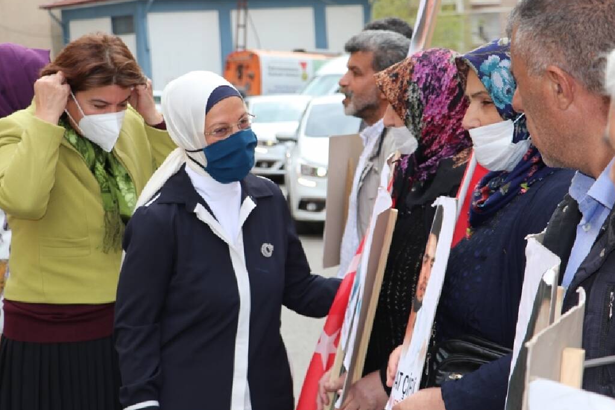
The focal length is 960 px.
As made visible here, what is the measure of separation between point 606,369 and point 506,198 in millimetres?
785

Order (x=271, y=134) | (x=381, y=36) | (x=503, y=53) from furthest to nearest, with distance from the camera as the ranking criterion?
1. (x=271, y=134)
2. (x=381, y=36)
3. (x=503, y=53)

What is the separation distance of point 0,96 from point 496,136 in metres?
2.35

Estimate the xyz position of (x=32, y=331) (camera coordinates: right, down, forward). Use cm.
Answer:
(-101, 47, 349)

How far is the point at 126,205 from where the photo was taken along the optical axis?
359cm

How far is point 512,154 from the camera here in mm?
2479

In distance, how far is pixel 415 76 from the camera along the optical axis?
3.40m

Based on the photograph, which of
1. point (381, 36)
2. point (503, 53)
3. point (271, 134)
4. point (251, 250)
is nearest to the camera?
point (503, 53)

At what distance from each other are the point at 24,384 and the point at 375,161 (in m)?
1.97

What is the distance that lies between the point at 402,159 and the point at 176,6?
130 feet

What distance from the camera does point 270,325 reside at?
10.1 feet

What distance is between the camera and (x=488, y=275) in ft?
7.79

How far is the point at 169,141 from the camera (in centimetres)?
400

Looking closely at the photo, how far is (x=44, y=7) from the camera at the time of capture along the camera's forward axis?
40747 millimetres

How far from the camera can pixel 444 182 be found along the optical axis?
123 inches

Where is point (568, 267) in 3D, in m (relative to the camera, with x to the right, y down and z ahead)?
(0.51, 0.12, 1.90)

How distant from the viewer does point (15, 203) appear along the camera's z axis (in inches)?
129

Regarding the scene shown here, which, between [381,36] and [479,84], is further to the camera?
[381,36]

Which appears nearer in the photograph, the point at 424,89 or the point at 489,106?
the point at 489,106

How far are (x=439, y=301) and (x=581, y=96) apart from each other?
0.81 metres

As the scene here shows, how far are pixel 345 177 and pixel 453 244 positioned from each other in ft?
7.99

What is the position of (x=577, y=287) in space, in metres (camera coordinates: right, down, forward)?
(0.50, 0.15, 1.79)

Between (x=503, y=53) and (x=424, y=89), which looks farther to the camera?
(x=424, y=89)
